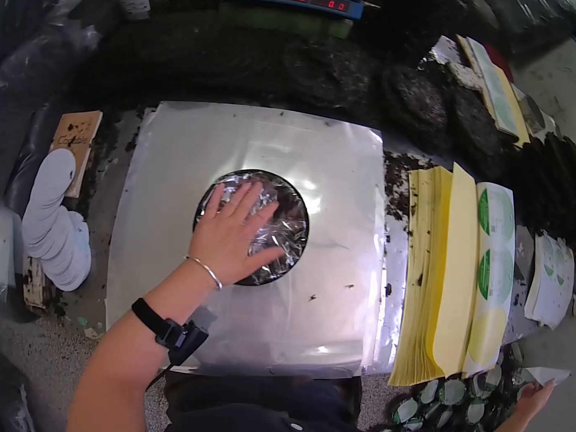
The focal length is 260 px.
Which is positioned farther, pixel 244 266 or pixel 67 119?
pixel 67 119

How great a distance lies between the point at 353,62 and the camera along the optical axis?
19.21 inches

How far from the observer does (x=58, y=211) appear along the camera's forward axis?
0.37 meters

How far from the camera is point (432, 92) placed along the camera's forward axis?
54.7 centimetres

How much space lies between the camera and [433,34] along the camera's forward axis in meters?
0.53

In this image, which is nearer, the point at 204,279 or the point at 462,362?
the point at 204,279

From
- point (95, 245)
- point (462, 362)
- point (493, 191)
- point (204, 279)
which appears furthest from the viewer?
point (493, 191)

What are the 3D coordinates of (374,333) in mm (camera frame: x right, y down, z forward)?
(172, 232, 450)

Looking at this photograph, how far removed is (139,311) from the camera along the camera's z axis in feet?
0.85

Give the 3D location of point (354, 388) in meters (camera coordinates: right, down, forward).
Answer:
(0.142, 0.362, 0.437)

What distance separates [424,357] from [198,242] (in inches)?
19.60

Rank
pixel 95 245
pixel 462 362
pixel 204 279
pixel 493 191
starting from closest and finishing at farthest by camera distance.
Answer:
pixel 204 279, pixel 95 245, pixel 462 362, pixel 493 191

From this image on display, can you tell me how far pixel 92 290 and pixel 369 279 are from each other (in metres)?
0.55

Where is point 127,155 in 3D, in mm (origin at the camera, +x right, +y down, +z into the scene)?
(-329, -125, 443)

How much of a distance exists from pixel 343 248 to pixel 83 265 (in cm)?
50.5

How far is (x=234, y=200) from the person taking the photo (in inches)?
15.30

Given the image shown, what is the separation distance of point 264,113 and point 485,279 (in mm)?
649

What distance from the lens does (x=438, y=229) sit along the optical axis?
49.9 centimetres

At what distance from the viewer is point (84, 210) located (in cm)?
40.6

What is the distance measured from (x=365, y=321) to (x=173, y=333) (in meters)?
0.34

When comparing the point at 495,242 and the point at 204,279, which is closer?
the point at 204,279

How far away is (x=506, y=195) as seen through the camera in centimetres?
53.1

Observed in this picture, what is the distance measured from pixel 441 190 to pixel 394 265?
20.9cm
